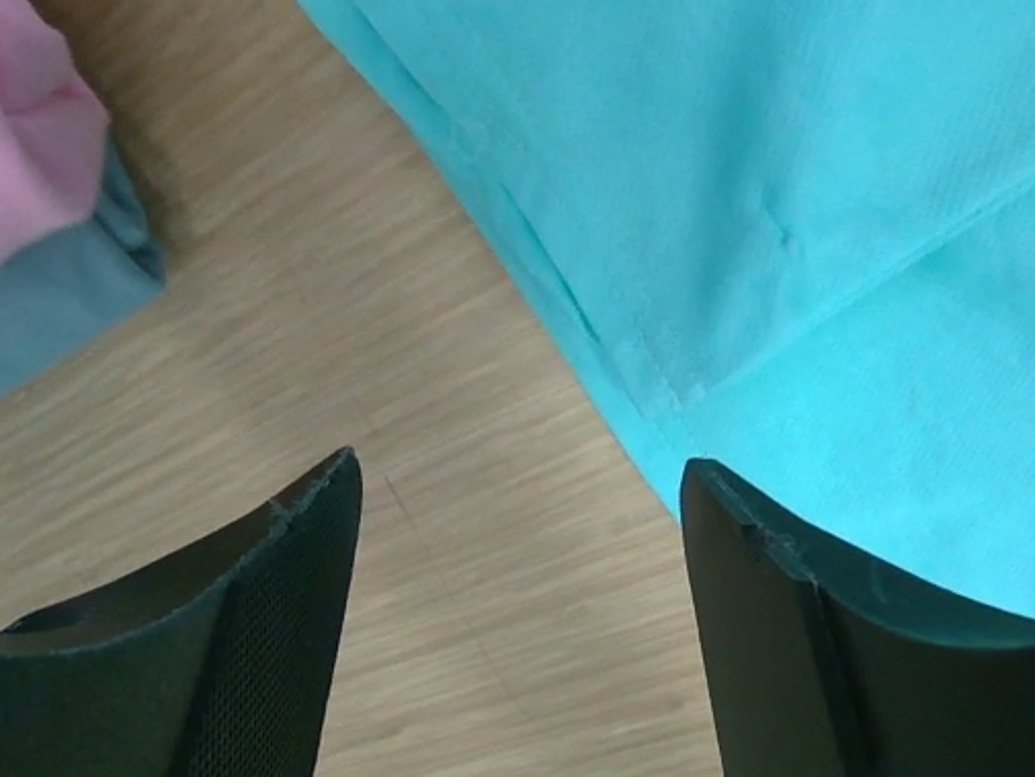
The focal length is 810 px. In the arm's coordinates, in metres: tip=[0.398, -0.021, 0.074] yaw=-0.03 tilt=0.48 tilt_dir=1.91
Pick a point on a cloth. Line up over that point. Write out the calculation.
Cloth: at (822, 152)
Going straight down, the gripper lands at: (573, 345)
Offset right in the picture ≈ 0.055 m
Offset up in the picture ≈ 0.050 m
Picture right, in the arm's axes = (cos(yaw), sin(yaw)) = (cos(-0.03), sin(-0.03)) = (1.000, -0.030)
Picture up, in the arm's axes = (-sin(yaw), cos(yaw)) = (0.030, 1.000)
Move = offset right · picture right + offset up · picture up = 0.055 · (1.000, -0.030) + 0.050 · (0.030, 1.000) = (0.057, 0.048) m
Goal = tip + move = (0.398, -0.021) + (0.057, 0.048) = (0.455, 0.027) m
Length of the move = √(0.057² + 0.048²) = 0.075 m
Already lined up (within 0.02 m)? 0.075 ≥ 0.02, so no
